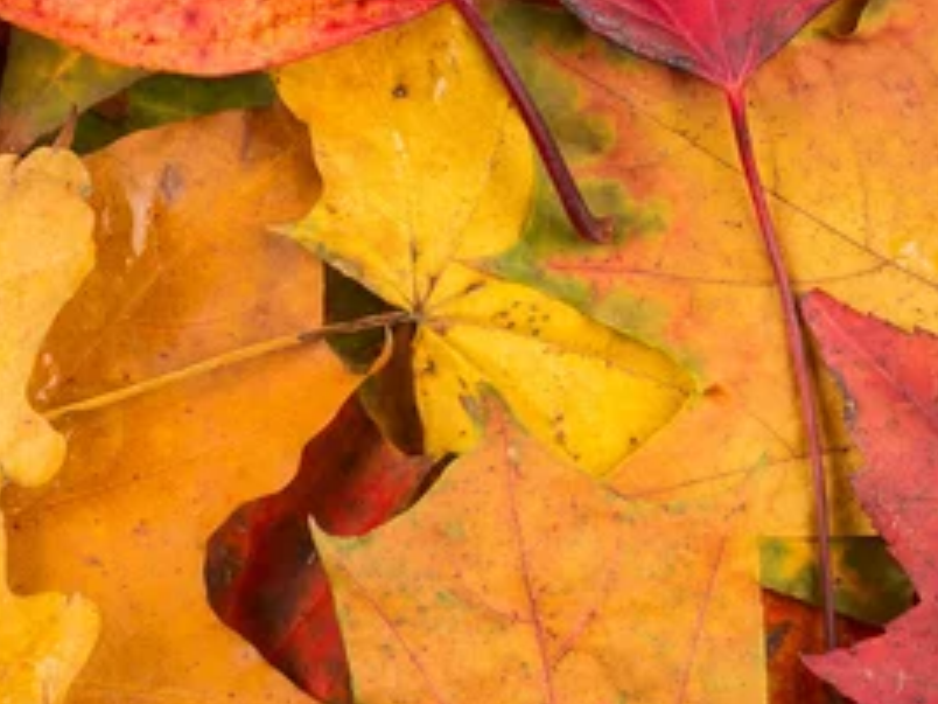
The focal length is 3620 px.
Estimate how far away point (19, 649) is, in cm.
31.6
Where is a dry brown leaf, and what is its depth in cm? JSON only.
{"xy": [180, 429], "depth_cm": 33.0}
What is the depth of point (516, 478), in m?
0.306
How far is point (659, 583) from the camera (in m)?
0.308
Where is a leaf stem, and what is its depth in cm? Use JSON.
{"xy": [796, 352], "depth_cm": 32.4}
